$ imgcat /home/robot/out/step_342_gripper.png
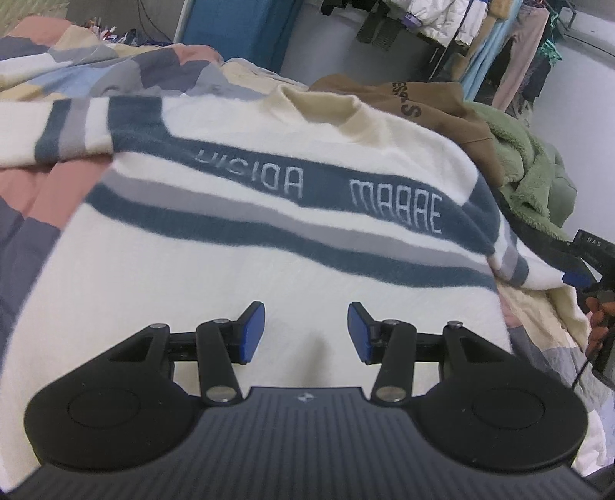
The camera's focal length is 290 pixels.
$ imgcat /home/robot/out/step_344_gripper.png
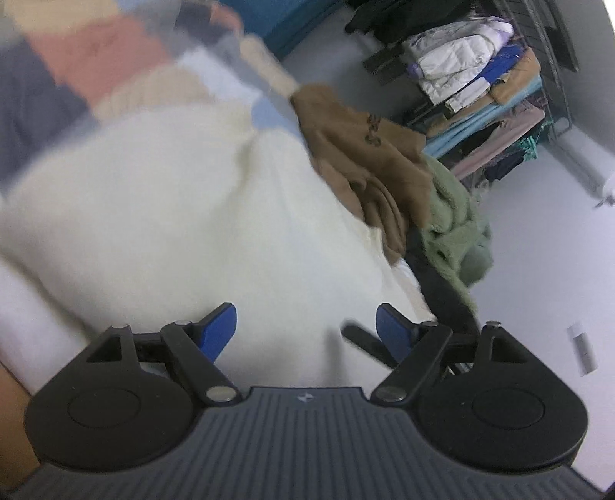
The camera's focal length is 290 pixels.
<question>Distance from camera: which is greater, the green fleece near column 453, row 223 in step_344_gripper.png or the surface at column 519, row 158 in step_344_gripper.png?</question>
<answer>the surface at column 519, row 158 in step_344_gripper.png</answer>
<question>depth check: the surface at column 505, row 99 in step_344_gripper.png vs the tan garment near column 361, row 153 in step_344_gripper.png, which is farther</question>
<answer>the surface at column 505, row 99 in step_344_gripper.png</answer>
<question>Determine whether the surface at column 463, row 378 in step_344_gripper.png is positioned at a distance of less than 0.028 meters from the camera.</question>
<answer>no</answer>
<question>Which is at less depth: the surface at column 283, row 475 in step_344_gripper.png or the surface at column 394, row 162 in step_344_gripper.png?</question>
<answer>the surface at column 283, row 475 in step_344_gripper.png</answer>
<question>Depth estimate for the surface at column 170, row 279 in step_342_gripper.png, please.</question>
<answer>roughly 0.194 meters</answer>
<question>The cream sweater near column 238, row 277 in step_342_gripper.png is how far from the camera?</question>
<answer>roughly 0.222 meters</answer>
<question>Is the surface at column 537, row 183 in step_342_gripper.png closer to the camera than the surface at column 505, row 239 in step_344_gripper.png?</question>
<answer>yes</answer>
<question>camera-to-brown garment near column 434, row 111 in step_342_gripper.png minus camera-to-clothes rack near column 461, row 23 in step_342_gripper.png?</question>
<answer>roughly -0.518 meters</answer>
